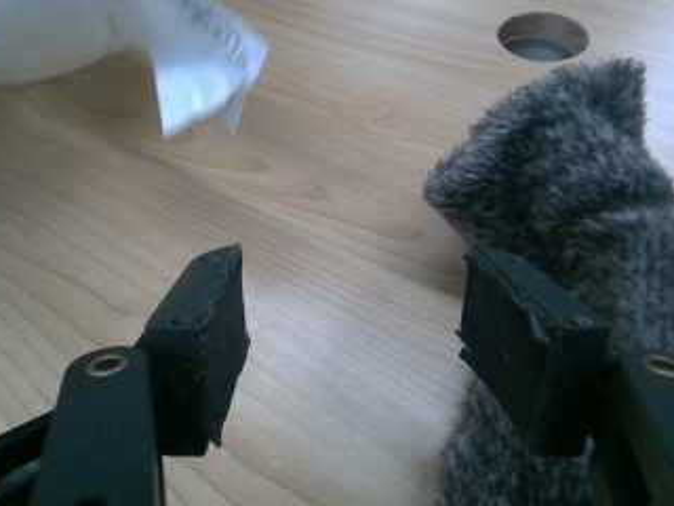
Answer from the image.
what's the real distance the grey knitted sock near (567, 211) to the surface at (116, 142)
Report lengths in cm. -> Roughly 22.4 centimeters in a straight line.
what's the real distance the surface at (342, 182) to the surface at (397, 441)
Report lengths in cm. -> Roughly 11.8 centimeters in a straight line.
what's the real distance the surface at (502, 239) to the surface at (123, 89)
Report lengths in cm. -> Roughly 24.0 centimeters in a straight line.
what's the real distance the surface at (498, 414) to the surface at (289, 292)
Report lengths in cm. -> Roughly 9.4 centimeters in a straight line.
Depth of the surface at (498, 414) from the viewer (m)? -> I'd say 0.124 meters.
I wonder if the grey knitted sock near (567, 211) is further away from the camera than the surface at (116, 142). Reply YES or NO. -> NO
